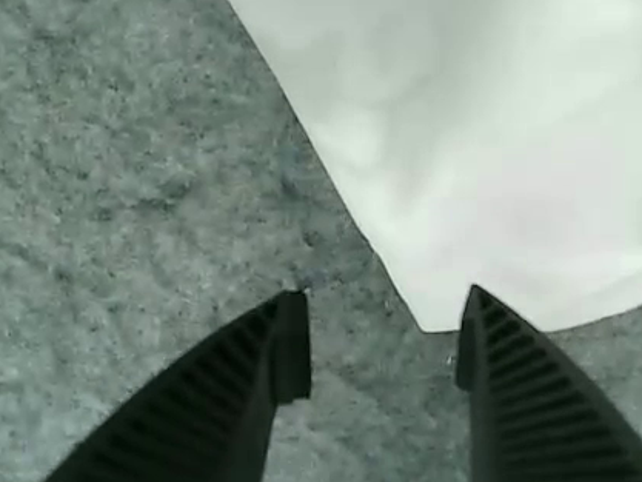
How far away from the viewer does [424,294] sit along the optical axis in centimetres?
19.2

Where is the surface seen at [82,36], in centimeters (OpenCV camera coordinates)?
(-5.4, -4.6, 15.8)

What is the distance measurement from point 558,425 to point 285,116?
99 mm

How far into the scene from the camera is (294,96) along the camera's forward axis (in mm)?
164

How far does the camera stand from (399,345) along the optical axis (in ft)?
0.673

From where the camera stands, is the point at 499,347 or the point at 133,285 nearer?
the point at 499,347

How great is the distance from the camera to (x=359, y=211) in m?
0.180

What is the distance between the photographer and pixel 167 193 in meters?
0.181

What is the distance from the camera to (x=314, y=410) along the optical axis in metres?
0.223

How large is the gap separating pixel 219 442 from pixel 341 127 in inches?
3.59

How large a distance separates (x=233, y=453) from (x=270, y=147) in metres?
0.091

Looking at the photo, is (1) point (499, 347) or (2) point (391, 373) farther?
(2) point (391, 373)

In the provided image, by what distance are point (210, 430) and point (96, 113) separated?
99 mm

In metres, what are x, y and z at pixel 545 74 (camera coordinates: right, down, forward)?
(0.050, -0.037, 0.153)

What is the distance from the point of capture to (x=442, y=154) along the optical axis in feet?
0.550

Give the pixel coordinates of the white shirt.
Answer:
(555, 59)

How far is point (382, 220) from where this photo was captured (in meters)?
0.180
